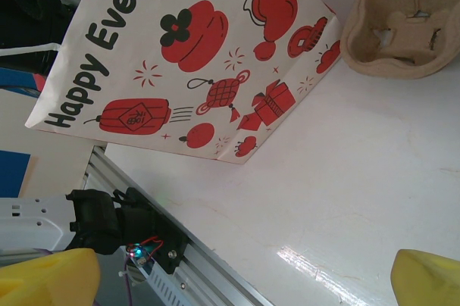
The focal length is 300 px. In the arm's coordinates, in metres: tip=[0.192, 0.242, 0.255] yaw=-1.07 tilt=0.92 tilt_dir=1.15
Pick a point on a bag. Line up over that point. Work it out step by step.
Bag: at (184, 65)
Spot straight below the gripper: (404, 239)
Gap right in the picture ≈ -0.116 m
Gap up in the picture ≈ 0.141 m
Picture right, in the arm's axes = (cos(yaw), sin(yaw)) = (cos(-1.07), sin(-1.07)) = (0.480, -0.877)
Picture up, in the arm's axes = (-sin(yaw), cos(yaw)) = (0.877, 0.480)
Move = gap right × picture right + gap up × picture up = -0.116 × (0.480, -0.877) + 0.141 × (0.877, 0.480) = (0.068, 0.169) m
Target = tip + move = (0.192, 0.242) + (0.068, 0.169) = (0.260, 0.411) m
Length of the move = √(0.068² + 0.169²) = 0.182 m
Lined up before moving (within 0.02 m)? 0.182 ≥ 0.02, so no
